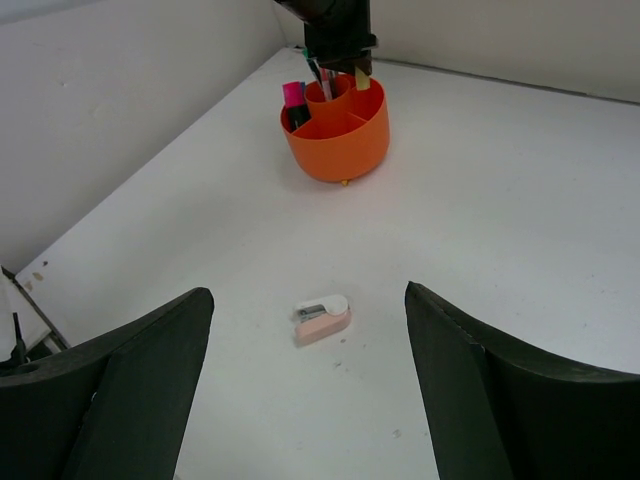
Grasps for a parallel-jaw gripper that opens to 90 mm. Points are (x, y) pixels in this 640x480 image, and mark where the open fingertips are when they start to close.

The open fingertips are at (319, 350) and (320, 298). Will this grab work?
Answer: Yes

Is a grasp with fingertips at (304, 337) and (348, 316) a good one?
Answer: No

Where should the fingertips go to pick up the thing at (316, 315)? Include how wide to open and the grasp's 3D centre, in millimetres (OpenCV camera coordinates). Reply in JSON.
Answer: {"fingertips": [[293, 334], [357, 315]], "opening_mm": 75, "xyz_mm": [4, 92, 443]}

